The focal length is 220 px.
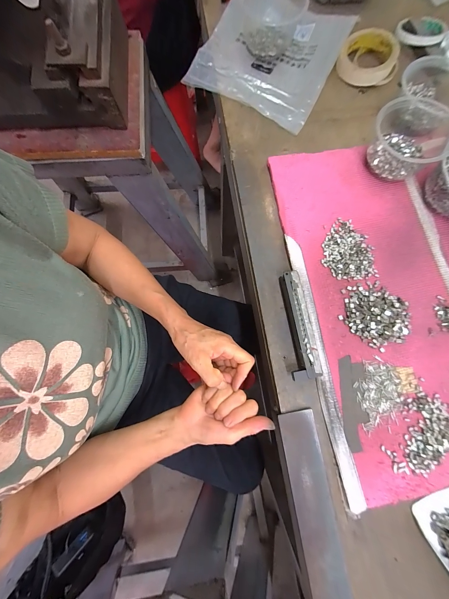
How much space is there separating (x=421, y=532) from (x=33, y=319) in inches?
20.68

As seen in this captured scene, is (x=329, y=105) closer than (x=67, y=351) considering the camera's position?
No

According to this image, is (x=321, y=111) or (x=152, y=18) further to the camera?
(x=152, y=18)

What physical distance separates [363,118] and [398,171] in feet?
0.454

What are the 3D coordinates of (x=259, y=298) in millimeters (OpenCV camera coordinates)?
(54, -1, 344)

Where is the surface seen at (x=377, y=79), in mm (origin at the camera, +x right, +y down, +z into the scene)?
(277, -398, 404)

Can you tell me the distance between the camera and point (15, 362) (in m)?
0.197

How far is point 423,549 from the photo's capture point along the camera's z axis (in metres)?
0.286

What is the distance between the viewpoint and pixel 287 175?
36.9cm

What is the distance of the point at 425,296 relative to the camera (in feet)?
1.107

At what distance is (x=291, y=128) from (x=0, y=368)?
1.709 ft

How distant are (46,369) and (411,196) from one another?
1.820ft

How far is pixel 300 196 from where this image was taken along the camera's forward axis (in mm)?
368

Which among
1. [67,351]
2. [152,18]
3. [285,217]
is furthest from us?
[152,18]

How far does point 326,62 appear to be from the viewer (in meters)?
0.401

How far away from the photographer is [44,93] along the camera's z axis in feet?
1.222

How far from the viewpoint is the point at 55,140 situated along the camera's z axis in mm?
427

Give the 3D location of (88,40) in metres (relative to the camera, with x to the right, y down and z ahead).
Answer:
(-0.214, -0.407, 0.352)

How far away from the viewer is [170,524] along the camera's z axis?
2.870ft

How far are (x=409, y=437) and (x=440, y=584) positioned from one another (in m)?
0.175

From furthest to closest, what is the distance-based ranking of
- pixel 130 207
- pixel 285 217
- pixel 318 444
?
pixel 130 207 > pixel 285 217 > pixel 318 444

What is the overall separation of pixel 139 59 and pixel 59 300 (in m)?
0.558

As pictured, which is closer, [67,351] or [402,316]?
[67,351]
